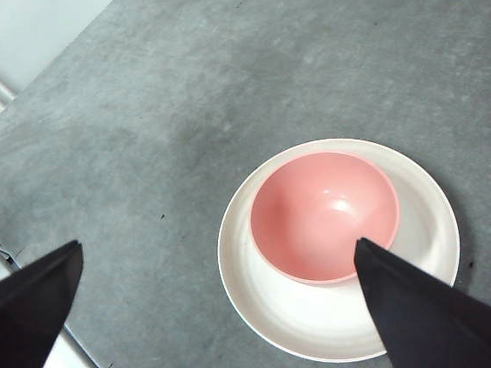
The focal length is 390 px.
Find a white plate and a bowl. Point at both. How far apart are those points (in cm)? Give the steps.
White plate: pixel (319, 323), depth ≈ 32.3 cm
Bowl: pixel (325, 200), depth ≈ 37.7 cm
Gap across the image ≈ 9.8 cm
Depth gap = 37.7 - 32.3 = 5.4 cm
Total distance = √(gap across the image² + depth gap²) = √(9.8² + 5.4²) = 11.2 cm
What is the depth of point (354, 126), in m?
0.423
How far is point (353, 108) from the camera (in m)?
0.436
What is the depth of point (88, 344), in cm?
40.4
